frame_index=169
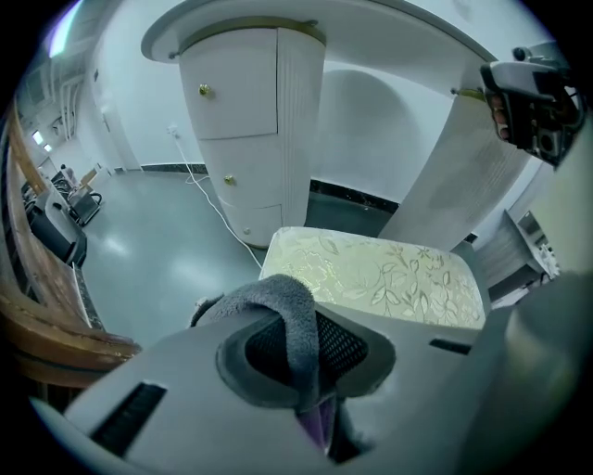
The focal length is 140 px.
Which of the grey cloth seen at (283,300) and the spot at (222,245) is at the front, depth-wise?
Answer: The grey cloth seen at (283,300)
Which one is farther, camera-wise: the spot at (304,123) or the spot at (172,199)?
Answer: The spot at (172,199)
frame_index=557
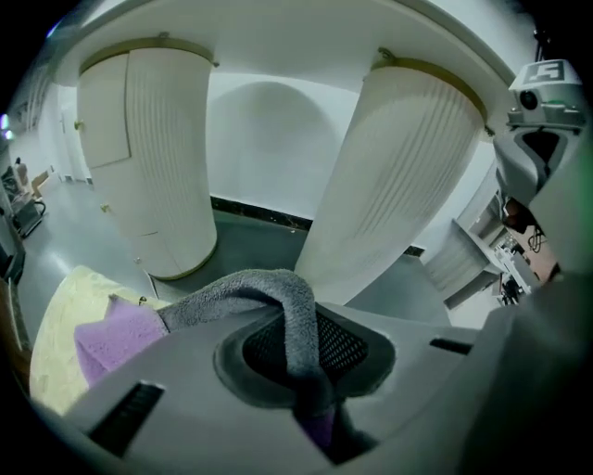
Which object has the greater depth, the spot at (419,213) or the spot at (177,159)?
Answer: The spot at (177,159)
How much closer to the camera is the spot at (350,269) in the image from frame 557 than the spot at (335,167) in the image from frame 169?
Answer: 0.397 m
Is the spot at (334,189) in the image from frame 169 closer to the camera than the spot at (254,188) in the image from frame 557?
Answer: No
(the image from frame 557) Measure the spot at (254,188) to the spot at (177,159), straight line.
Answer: 0.455 m
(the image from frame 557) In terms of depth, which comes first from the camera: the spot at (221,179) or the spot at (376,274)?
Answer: The spot at (376,274)
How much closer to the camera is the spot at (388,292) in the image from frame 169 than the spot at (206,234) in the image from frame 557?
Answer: 0.383 m
